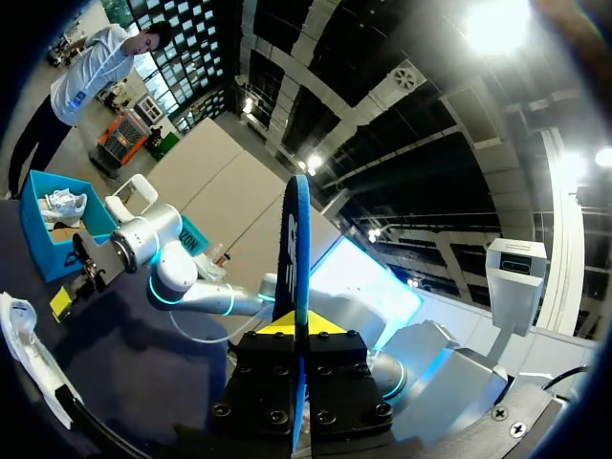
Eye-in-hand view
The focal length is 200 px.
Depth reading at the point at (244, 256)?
Approx. 2.10 metres.

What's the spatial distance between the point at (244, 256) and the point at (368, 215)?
Approx. 5.83 metres.

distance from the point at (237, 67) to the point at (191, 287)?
Approx. 7.78 metres.

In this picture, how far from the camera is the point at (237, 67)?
Approx. 4.97 metres.

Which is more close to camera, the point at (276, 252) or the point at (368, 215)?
The point at (276, 252).

